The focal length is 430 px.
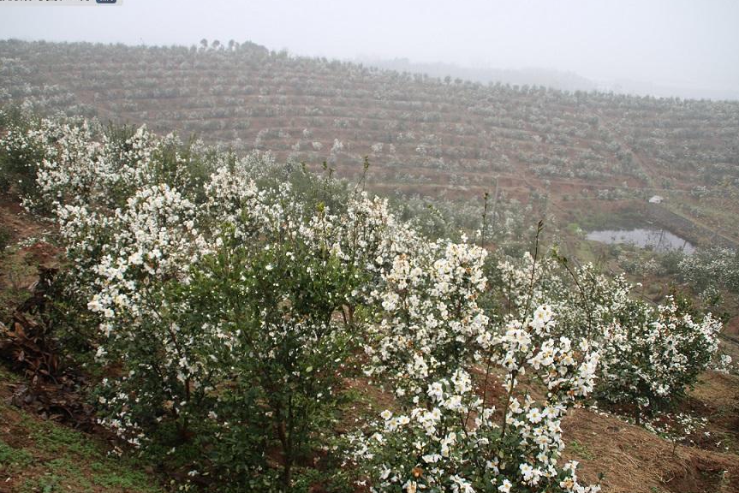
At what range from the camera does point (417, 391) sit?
719 centimetres

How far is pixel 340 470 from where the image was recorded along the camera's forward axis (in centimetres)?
863

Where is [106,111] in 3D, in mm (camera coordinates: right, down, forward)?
(-36945, -18959, 59960)

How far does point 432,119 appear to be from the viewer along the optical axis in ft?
246

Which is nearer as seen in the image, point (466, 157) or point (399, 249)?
point (399, 249)

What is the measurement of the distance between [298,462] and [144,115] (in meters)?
65.7

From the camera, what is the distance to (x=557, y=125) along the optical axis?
256 feet

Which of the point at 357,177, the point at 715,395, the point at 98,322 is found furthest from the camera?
the point at 357,177

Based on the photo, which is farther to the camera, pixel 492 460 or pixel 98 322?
pixel 98 322

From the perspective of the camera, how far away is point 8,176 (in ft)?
61.2

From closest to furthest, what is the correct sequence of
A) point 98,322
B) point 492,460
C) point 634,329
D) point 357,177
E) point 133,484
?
1. point 492,460
2. point 133,484
3. point 98,322
4. point 634,329
5. point 357,177

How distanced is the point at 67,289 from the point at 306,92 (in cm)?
7456

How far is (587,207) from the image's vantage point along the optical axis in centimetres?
6034

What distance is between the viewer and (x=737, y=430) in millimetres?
14412

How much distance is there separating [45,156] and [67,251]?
41.1 ft

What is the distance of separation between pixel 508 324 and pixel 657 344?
1023cm

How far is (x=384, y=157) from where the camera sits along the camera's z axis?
64432 millimetres

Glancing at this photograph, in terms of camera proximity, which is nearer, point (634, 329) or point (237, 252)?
point (237, 252)

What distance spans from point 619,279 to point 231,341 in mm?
18620

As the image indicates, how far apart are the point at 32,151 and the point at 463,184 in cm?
5136

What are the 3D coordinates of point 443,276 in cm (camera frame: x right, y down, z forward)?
(145, 60, 849)

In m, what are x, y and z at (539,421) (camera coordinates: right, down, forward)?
(2.42, 2.50, 6.19)

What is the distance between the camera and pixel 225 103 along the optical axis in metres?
69.5
